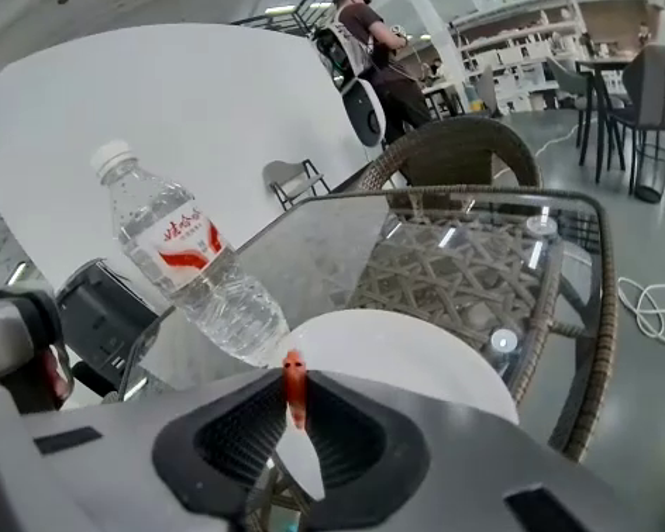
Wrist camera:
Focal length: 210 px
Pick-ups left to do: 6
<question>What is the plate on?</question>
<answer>The plate is on a glass-topped table.</answer>
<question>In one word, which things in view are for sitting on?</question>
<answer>Chairs</answer>
<question>How distant is the spot at [113, 251] from the white plate located at [412, 353] in centimeters? No need to be exact. Say it as you would aloud.</question>
<answer>Two hundred three centimetres</answer>
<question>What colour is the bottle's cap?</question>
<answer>The bottle's cap is white.</answer>
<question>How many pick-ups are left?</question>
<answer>6 pick-ups</answer>
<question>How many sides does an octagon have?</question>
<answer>Eight sides</answer>
